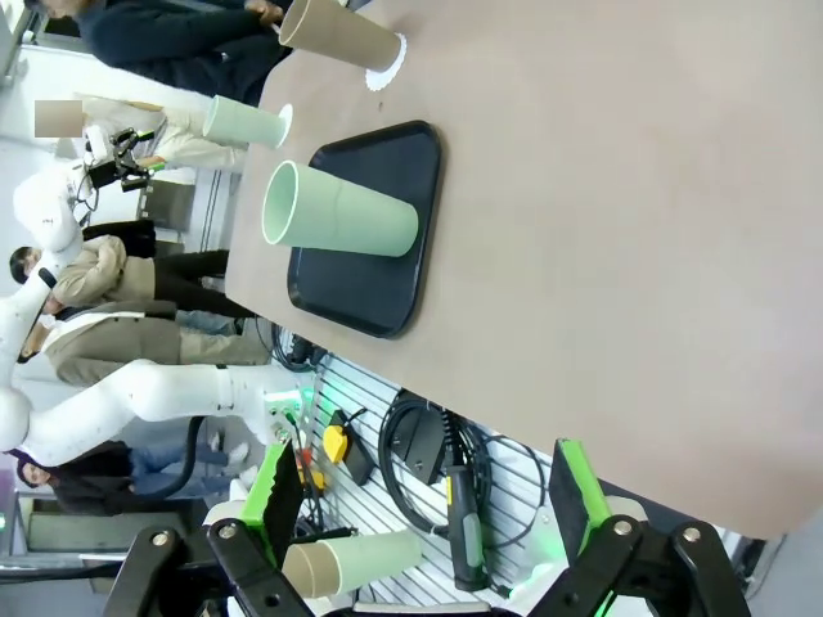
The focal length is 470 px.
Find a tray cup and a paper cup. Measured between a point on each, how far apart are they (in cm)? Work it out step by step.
Tray cup: at (235, 122), depth: about 81.6 cm
Paper cup: at (313, 208), depth: about 43.0 cm
Offset across the image: about 37.9 cm
Depth offset = 81.6 - 43.0 = 38.6 cm
Distance = sqrt(offset across the image^2 + depth offset^2) = sqrt(37.9^2 + 38.6^2) = 54.1 cm
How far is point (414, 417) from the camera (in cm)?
71.0
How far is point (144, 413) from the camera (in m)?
0.80
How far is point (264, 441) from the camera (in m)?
1.00
